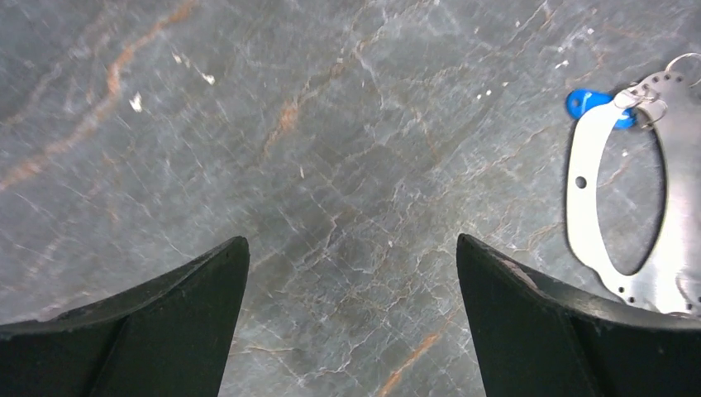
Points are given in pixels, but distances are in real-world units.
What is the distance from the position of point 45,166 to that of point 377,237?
20.9 centimetres

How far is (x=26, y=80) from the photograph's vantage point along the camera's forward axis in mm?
221

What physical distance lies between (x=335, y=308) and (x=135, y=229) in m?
0.132

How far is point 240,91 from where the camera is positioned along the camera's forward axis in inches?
9.03

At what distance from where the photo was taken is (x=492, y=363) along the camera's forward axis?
0.366 ft

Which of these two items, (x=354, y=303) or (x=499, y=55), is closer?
(x=354, y=303)

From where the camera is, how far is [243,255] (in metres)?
0.141

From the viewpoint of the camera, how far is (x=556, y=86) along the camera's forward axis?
0.244 metres

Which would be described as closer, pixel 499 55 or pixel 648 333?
pixel 648 333

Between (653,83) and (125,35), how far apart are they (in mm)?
357

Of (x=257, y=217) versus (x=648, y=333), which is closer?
(x=648, y=333)

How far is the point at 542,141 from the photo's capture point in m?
0.240

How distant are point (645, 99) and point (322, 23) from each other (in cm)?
22.5

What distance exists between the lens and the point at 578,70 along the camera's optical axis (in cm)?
24.6

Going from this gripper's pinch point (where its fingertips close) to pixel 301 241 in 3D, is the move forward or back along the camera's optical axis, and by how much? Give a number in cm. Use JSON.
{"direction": "forward", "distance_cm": 7.4}

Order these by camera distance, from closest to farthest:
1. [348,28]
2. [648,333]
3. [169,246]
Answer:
[648,333] → [169,246] → [348,28]

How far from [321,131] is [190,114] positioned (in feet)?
0.273

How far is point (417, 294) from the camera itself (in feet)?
0.736

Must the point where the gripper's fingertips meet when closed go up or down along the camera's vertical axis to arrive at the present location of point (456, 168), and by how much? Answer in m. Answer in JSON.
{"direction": "up", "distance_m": 0.039}

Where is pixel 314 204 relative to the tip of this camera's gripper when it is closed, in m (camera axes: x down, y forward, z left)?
(-0.015, 0.076, 0.024)

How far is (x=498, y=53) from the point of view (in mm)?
243

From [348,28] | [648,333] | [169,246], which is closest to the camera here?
[648,333]

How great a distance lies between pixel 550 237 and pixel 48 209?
31.6cm

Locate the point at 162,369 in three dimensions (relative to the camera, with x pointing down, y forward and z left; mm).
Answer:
(39, 82, 45)

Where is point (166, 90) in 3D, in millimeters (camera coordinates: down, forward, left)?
(-69, 226, 121)

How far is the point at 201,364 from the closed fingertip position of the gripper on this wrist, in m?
0.070

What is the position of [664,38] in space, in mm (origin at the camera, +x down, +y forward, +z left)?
(-115, 253, -220)
